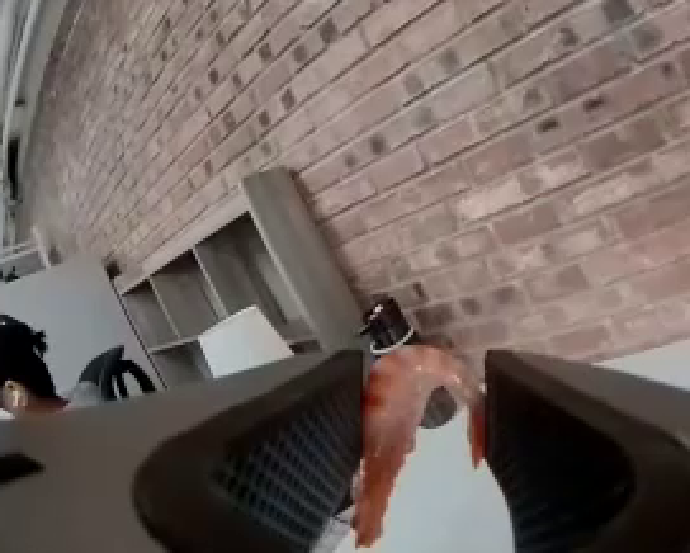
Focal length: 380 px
Point to an orange shrimp, then give the depth in m. Answer: (389, 442), 0.113 m
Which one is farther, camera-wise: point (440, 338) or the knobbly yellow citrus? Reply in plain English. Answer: This photo doesn't show any knobbly yellow citrus.
Estimate the camera's range to point (445, 183). Reply in plain English. Answer: Along the camera's viewing axis, point (445, 183) is 0.616 m out.
